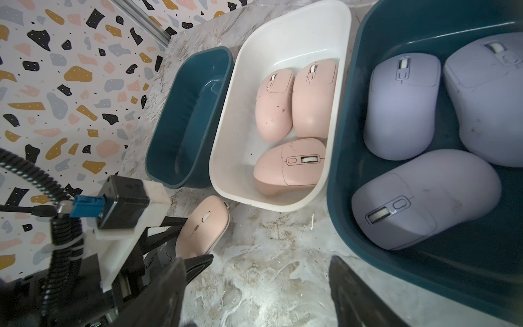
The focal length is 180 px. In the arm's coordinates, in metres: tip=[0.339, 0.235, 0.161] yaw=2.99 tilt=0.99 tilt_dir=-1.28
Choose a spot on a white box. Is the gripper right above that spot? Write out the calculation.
White box: pixel (223, 158)
Where the gripper would land: (327, 255)
Error right in the picture: about -0.116 m
Error up in the picture: about 0.117 m
Picture right, in the arm's axes = (cos(yaw), sin(yaw)) = (cos(2.99), sin(2.99)) = (-0.989, 0.151)
Picture up, in the arm's axes = (-sin(yaw), cos(yaw)) = (-0.151, -0.989)
Move = error right * picture right + error up * picture up = -0.116 * (-0.989, 0.151) + 0.117 * (-0.151, -0.989) = (0.097, -0.133) m
Goal = tip + move = (0.339, 0.235) + (0.097, -0.133) = (0.436, 0.102) m
Length of the move = sqrt(0.097^2 + (-0.133)^2) = 0.165 m
Lined up (within 0.02 m)? 0.165 >= 0.02, so no
